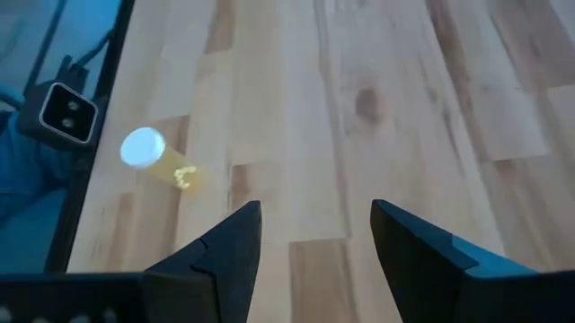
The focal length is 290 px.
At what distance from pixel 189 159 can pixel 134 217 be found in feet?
0.210

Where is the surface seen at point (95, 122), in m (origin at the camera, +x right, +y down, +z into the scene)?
(-0.186, -0.037, 0.272)

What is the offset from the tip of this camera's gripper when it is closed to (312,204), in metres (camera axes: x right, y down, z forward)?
(0.003, 0.012, 0.099)

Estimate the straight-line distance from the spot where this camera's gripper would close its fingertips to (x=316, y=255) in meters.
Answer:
0.096

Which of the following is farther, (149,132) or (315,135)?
(315,135)

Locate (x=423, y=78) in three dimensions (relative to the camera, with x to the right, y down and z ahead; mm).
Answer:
(102, -65, 228)

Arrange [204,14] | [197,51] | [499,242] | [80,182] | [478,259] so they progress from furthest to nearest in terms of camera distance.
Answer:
1. [204,14]
2. [197,51]
3. [80,182]
4. [499,242]
5. [478,259]

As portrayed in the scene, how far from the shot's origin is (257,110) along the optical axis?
250 mm

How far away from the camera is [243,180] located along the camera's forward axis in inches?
8.93

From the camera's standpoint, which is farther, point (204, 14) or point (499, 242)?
point (204, 14)

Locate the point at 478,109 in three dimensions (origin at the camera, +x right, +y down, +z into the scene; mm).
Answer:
(134, -38, 209)

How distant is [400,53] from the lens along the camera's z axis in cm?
24.1

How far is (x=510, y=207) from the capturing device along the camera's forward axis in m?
0.180

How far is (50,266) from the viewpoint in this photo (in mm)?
235

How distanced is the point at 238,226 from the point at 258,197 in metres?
0.138

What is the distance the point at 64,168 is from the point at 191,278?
0.656m

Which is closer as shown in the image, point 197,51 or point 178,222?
point 178,222

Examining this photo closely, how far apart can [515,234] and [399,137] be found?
0.302ft

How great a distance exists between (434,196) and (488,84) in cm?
9.7

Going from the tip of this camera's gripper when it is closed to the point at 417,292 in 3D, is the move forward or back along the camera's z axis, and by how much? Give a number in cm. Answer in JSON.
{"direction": "back", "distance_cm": 3.4}

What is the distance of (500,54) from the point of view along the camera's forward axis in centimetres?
22.1

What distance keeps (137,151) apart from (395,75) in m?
0.198

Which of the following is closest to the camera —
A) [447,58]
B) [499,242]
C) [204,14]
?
[499,242]

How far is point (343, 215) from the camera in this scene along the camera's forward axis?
20.0cm

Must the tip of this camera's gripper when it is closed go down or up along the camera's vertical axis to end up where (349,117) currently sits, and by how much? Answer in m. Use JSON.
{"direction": "up", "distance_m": 0.053}

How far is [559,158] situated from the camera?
0.185 metres

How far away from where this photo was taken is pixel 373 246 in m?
0.188
